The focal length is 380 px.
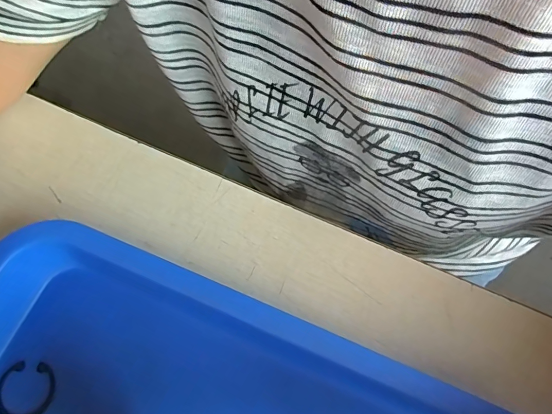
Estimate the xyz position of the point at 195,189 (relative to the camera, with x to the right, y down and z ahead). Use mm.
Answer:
(-59, -12, 279)

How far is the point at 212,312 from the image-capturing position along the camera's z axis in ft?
0.814

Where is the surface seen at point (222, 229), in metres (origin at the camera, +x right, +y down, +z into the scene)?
(-0.037, 0.016, 0.267)

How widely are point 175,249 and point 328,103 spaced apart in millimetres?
140

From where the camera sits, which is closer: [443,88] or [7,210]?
[443,88]

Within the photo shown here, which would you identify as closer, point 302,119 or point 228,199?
point 302,119

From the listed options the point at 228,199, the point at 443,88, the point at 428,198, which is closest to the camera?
the point at 443,88

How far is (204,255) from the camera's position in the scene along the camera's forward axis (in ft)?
0.855

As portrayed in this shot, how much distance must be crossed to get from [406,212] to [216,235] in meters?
0.127

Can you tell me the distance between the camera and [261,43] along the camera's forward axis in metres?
0.213

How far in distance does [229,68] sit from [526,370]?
254 mm

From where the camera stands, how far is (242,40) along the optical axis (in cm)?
21.6

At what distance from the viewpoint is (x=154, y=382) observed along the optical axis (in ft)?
0.770

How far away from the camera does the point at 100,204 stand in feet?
0.912

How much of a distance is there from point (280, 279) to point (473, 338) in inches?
5.00

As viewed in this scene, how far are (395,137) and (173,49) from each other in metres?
0.159

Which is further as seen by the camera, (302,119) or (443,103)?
(302,119)

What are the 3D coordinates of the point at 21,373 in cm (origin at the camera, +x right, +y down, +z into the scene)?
(-15.9, 10.4, 23.4)

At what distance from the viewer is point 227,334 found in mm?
245

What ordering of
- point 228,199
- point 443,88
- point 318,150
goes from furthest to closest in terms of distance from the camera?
point 228,199 > point 318,150 > point 443,88

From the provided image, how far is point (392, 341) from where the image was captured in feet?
0.775

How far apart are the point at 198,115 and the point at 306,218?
125 millimetres

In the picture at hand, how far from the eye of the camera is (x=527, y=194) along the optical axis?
19.4 centimetres
